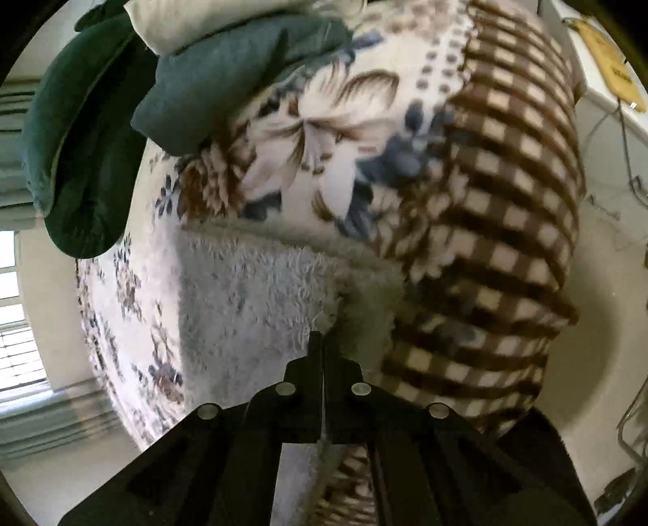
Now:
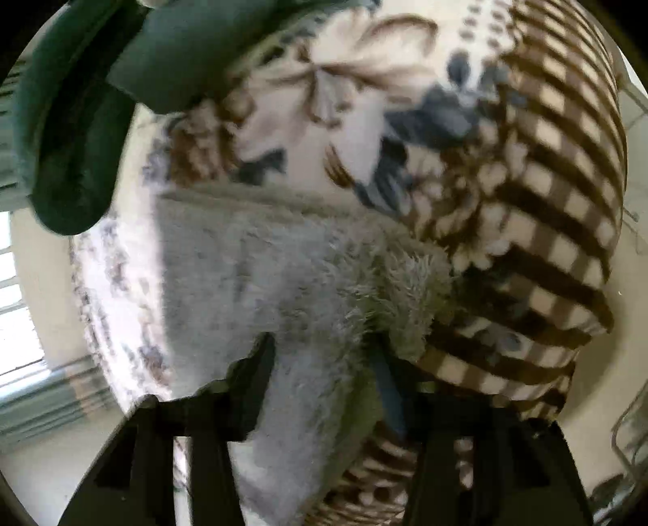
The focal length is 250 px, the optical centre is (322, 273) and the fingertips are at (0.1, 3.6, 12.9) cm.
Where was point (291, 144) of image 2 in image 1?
[285, 187]
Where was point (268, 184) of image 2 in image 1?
[269, 220]
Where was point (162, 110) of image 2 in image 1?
[177, 152]
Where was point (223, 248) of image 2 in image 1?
[232, 272]
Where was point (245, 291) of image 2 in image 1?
[246, 307]
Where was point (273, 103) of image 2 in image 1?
[271, 152]
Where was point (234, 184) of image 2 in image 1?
[241, 219]
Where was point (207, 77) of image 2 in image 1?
[214, 124]
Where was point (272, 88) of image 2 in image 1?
[269, 138]
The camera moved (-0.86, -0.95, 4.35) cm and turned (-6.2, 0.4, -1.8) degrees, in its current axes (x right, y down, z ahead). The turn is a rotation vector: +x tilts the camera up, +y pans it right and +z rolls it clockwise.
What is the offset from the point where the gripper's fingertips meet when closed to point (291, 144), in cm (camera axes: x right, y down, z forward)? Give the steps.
Same point in image 1: (285, 187)
Lens distortion: too large to triangulate
Depth by eye ≈ 15.0 cm
Right of the camera ≈ -2.1 cm
Down from the camera ≈ -8.7 cm
From the fingertips = (right, down, depth) - fingertips = (-2.1, -8.7, 15.0) - (0.1, 3.6, 12.9) = (-2.2, -12.3, 2.1) cm
Would closing now pinch that exact spot? no
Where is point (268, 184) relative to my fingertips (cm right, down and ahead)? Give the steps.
Same point in image 1: (269, 220)
Lens distortion: small
With the camera's turn undone = (269, 220) rotated by (6.2, -0.4, 1.8) degrees = (268, 189)
Disparity in y = 189 - 184 = 5 px, too small to triangulate
Depth by eye ≈ 16.5 cm
Right of the camera ≈ -3.8 cm
Down from the camera ≈ -6.3 cm
From the fingertips = (right, down, depth) - fingertips = (-3.8, -6.3, 16.5) - (0.1, 3.6, 12.9) = (-3.9, -9.9, 3.6) cm
Would closing now pinch that exact spot? no
